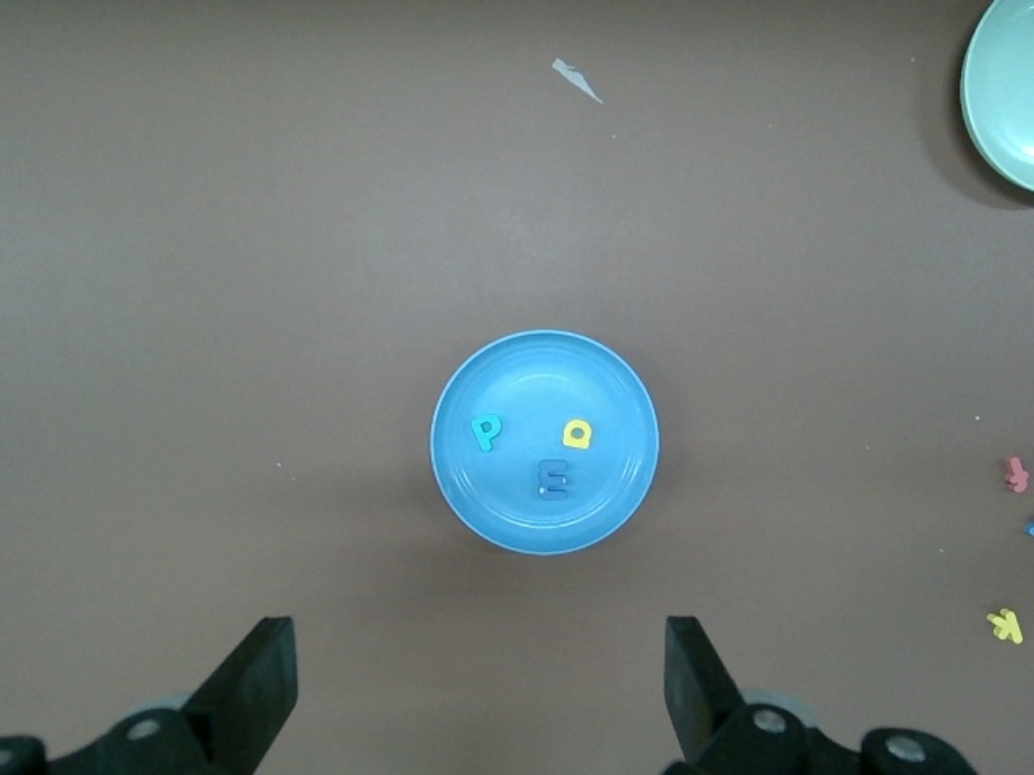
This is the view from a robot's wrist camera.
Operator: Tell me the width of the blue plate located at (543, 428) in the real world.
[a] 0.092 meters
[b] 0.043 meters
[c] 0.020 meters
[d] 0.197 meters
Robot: [d] 0.197 meters
